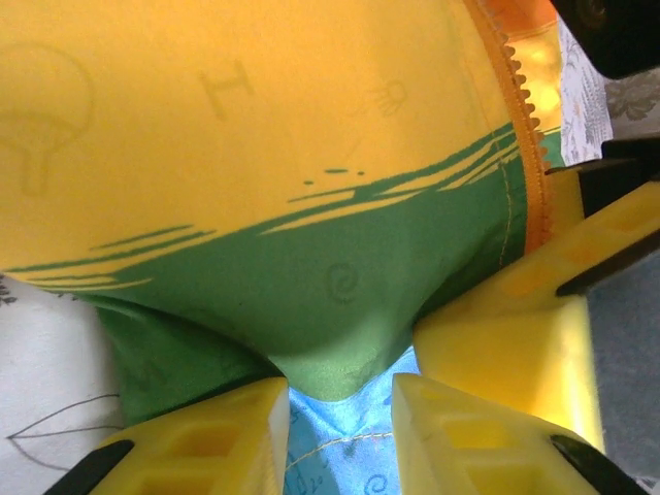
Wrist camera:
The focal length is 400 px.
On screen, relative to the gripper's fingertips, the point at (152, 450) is lower.
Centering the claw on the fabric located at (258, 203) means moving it 1 inch to the left and 2 inches up.
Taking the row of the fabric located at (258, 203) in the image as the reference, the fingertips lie below it.
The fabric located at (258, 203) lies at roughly 3 inches from the camera.
